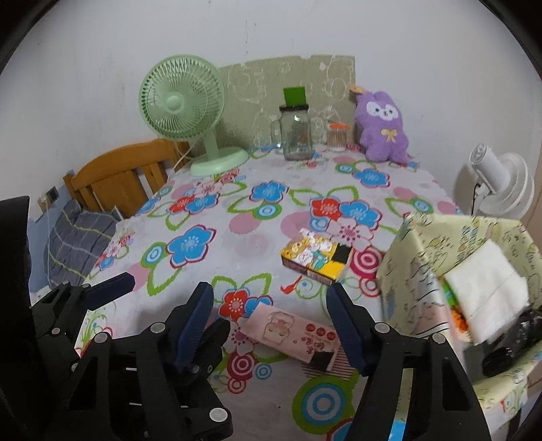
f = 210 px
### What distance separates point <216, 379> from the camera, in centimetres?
approximately 15.7 cm

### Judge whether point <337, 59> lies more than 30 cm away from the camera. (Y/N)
Y

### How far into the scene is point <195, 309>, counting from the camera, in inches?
approximately 3.5 in

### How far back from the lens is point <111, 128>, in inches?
approximately 23.7 in

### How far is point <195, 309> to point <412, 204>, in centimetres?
approximately 37.4 cm

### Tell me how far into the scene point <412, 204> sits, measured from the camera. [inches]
approximately 12.1 in

